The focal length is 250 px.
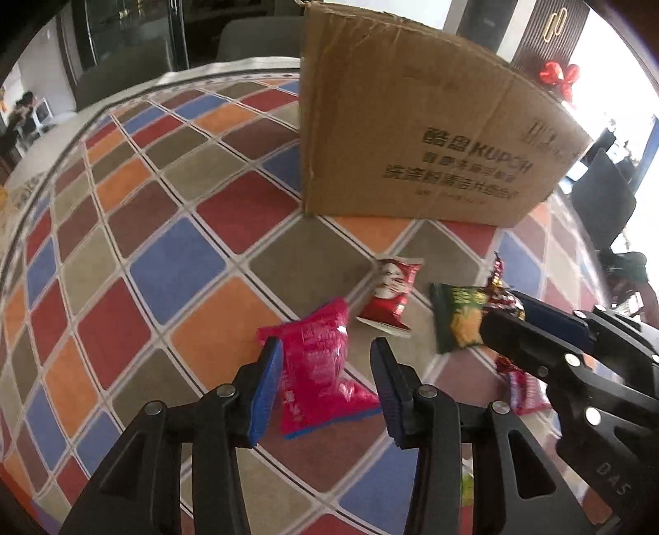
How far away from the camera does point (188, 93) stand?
0.29m

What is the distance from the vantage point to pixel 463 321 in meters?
0.16

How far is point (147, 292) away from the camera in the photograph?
6.07 inches

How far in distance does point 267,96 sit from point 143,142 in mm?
186

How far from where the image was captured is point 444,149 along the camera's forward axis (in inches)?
5.15

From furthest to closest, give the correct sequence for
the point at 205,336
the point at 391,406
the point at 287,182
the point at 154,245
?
the point at 287,182, the point at 154,245, the point at 205,336, the point at 391,406

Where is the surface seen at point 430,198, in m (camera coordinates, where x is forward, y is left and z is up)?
(0.178, -0.081, 0.063)

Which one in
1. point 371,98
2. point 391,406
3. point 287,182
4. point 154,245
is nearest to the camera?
point 391,406

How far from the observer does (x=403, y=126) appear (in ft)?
0.38

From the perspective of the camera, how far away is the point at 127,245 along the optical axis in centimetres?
16.8

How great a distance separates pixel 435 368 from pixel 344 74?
0.597 feet

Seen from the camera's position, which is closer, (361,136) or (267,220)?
(361,136)

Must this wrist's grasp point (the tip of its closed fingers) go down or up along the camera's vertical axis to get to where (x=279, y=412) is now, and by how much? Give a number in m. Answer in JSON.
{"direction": "down", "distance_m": 0.044}

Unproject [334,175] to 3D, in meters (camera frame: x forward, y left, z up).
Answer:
(0.153, -0.005, 0.067)

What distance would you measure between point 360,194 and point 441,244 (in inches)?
3.34

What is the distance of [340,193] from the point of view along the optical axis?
0.17 meters

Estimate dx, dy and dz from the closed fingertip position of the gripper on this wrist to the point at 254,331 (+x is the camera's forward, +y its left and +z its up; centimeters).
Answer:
(2.3, 4.5, 0.2)

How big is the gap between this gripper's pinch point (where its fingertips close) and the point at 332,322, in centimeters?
1.4

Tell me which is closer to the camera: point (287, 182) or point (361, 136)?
point (361, 136)

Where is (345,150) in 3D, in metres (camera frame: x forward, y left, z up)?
(0.133, -0.011, 0.075)

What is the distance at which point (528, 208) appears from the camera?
0.18 meters

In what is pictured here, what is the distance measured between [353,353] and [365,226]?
3.93 inches

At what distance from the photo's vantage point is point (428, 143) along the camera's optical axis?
12.8cm

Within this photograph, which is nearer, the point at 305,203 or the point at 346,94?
the point at 346,94

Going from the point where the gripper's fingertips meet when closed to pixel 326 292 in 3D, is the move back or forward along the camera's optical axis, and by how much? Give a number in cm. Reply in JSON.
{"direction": "forward", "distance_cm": 4.0}

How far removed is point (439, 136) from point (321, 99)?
7.3 cm

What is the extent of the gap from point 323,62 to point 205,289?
0.507 ft
